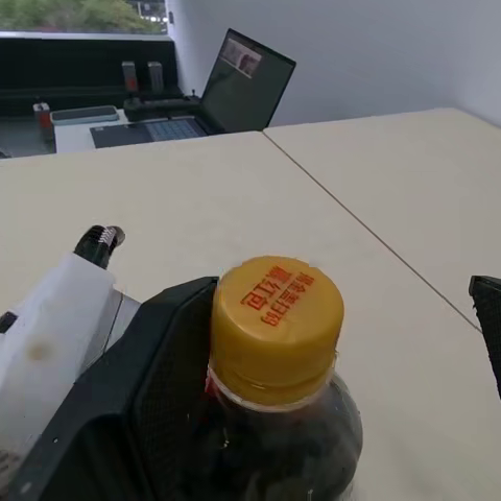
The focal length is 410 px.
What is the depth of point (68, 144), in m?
0.826
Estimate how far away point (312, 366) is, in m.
0.082
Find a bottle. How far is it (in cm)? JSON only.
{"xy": [278, 435], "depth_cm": 9.4}
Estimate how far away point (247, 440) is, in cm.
9.3
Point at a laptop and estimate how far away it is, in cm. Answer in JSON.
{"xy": [249, 63], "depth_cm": 85.2}
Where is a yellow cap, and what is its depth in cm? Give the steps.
Position in the image: (278, 313)
Edge pixels: (265, 404), (285, 258)
Span in the image = sqrt((285 - 265)^2 + (404 - 258)^2) = 147 px
True span: about 3.2 cm
Depth = focal length * true span / span in the image = 410 * 3.2 / 147 = 8.9 cm
